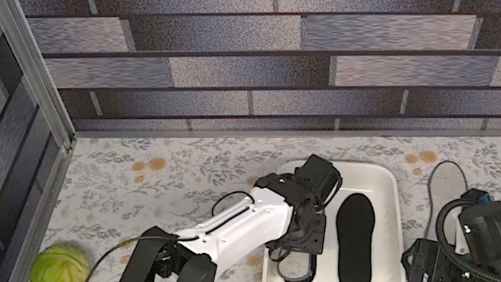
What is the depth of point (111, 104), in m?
1.21
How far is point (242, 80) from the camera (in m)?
1.17
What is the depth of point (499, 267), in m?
0.58
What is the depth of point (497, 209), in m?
0.60
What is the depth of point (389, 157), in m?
1.20
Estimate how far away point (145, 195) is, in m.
1.13
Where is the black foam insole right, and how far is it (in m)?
(356, 214), 1.080 m
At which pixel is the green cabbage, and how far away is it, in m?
(61, 269), 0.917 m
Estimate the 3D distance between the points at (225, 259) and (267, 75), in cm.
64.4
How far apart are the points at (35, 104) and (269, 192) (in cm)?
71.2
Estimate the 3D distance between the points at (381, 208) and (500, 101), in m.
0.40
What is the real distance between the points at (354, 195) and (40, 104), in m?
0.72
